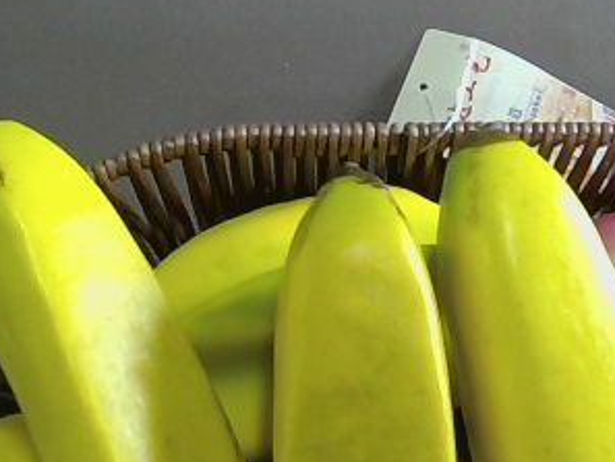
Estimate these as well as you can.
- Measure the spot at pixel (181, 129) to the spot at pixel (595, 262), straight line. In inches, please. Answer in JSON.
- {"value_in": 5.6}
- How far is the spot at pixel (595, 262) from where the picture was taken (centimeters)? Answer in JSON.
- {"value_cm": 21.2}
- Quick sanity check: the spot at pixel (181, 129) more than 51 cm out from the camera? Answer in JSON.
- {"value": false}
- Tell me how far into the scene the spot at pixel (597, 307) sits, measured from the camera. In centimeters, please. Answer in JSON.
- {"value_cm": 20.7}
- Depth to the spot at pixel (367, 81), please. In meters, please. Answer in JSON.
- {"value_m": 0.311}
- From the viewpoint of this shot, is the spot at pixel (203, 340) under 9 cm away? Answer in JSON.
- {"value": false}
